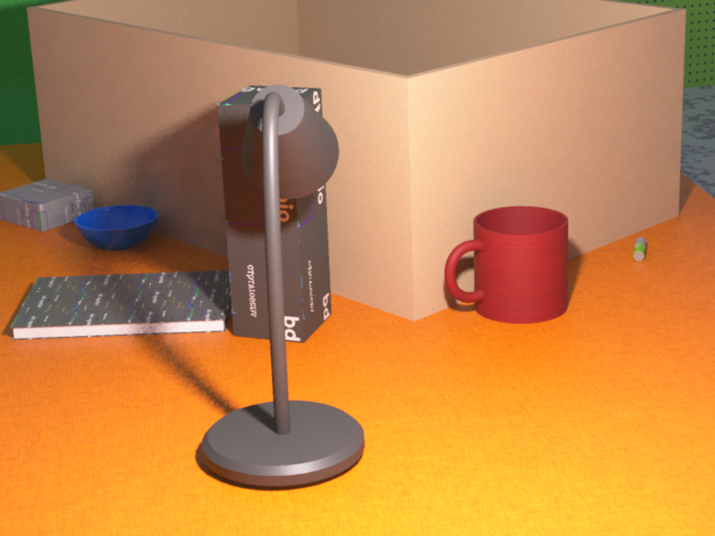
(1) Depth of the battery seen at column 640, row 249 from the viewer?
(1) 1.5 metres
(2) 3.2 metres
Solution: 1
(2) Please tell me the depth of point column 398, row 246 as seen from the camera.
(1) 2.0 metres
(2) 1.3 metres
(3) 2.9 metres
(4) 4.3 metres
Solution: 2
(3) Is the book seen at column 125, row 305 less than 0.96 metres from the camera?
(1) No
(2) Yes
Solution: 1
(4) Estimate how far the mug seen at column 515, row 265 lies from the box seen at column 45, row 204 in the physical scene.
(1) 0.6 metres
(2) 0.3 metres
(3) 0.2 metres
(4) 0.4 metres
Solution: 1
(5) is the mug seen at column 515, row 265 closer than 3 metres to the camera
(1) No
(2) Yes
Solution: 2
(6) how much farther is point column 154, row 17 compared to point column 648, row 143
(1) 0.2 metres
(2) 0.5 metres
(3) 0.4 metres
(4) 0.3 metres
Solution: 4
